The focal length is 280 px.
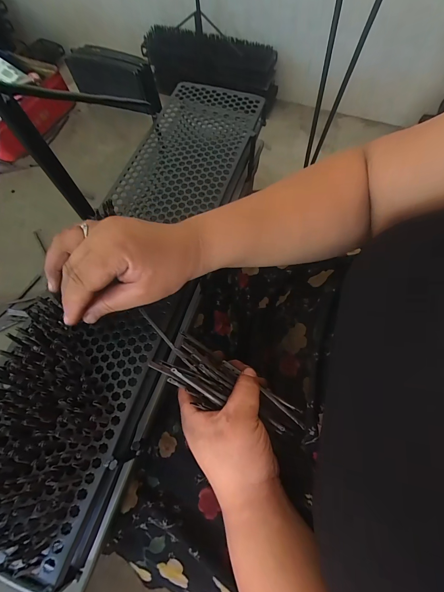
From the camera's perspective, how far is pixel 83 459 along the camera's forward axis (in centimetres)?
24.5

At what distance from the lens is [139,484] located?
33.8 cm

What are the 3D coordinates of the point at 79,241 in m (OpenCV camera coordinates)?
(-0.120, -0.046, 0.237)

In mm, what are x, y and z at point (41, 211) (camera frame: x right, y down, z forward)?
(-290, -136, 451)

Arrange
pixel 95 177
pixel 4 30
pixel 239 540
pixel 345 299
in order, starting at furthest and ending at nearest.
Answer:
pixel 4 30, pixel 95 177, pixel 345 299, pixel 239 540

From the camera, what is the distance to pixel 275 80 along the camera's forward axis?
1376 mm

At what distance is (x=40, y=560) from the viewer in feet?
0.710

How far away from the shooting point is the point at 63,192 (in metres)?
0.304

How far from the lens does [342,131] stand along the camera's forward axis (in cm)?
130.8

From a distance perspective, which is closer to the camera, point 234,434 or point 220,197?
point 234,434

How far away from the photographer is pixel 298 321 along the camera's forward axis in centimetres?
34.1

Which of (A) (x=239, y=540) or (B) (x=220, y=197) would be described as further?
(B) (x=220, y=197)

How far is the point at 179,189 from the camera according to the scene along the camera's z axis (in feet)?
1.191

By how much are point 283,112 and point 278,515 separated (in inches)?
57.74

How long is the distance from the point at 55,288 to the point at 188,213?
0.569ft

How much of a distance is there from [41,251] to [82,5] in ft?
4.849

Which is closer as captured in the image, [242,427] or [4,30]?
[242,427]

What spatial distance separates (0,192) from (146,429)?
46.4cm

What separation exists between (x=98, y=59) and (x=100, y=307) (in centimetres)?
49.8

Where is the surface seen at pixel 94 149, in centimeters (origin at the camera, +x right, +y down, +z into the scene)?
(-23.1, -26.6, 51.0)

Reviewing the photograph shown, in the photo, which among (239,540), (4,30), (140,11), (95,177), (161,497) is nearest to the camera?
(239,540)

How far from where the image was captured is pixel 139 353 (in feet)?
0.928

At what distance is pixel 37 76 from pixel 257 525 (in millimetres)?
695
